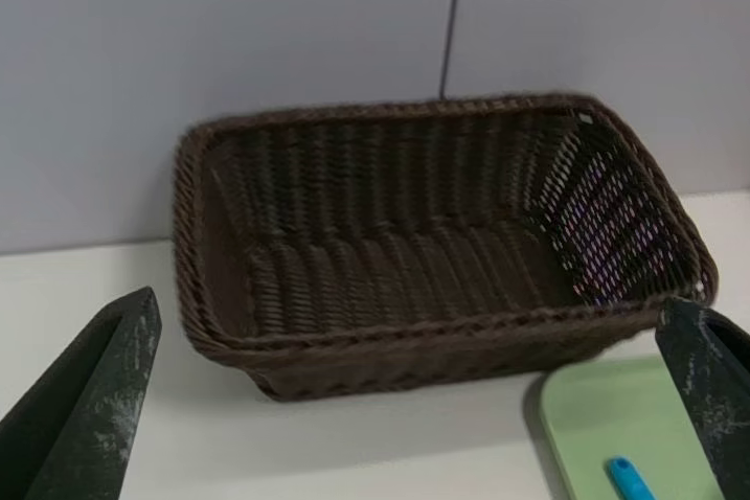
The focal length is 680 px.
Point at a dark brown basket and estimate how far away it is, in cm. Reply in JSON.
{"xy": [436, 241], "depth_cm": 52.0}
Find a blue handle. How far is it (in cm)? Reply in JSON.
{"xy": [636, 495], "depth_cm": 38.8}
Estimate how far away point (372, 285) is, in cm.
48.8
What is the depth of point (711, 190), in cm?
57.9
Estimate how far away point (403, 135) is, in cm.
46.9
